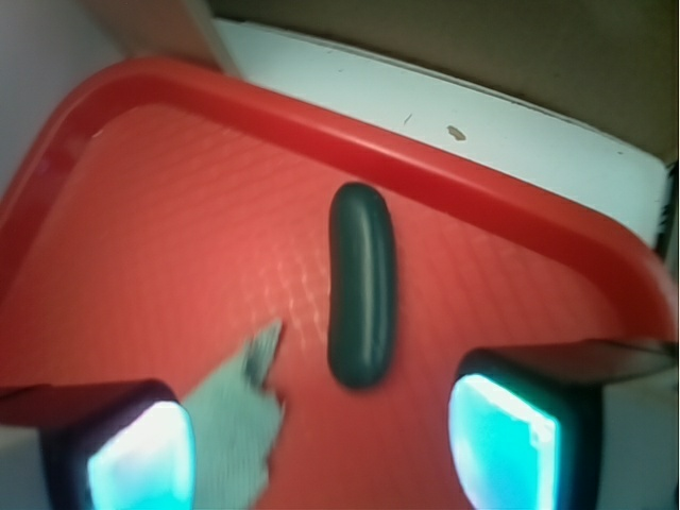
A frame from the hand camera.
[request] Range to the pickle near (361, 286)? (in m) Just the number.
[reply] 0.13
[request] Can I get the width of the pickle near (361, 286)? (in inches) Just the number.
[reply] 1
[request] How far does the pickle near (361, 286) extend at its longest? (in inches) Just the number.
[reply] 3
